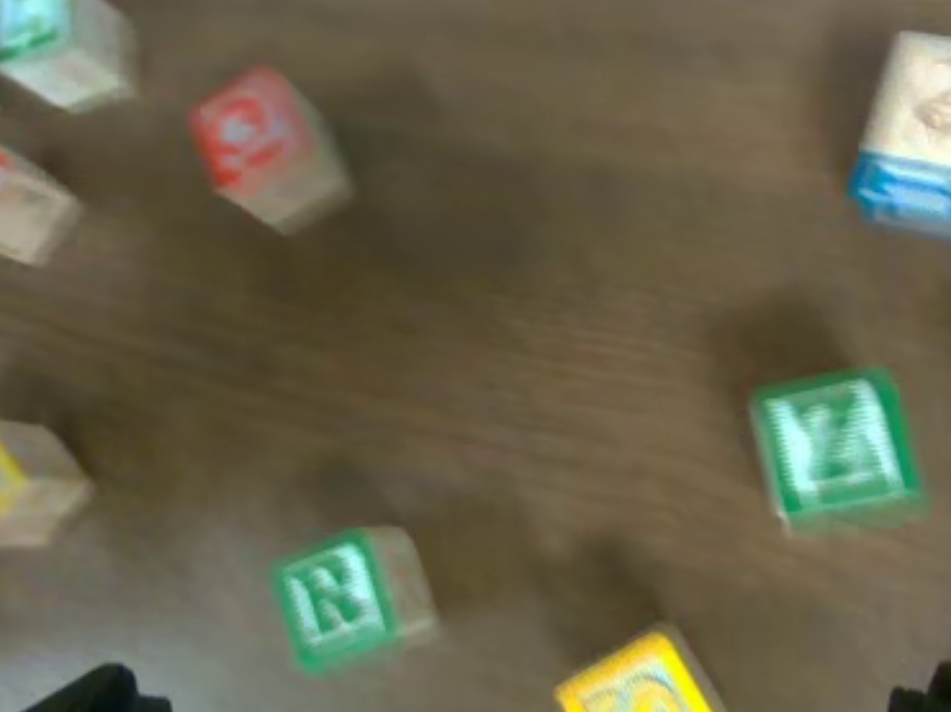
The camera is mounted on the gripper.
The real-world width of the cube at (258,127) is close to 0.039 meters.
